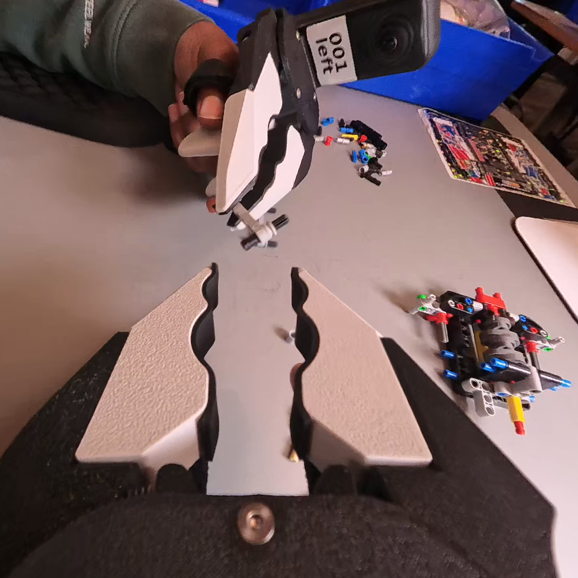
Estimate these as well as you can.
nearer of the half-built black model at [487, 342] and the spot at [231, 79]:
the spot at [231, 79]
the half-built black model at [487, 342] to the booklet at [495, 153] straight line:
15.2 in
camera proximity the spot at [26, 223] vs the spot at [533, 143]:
the spot at [26, 223]
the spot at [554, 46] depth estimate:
73.1 in
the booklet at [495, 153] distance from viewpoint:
20.2 in
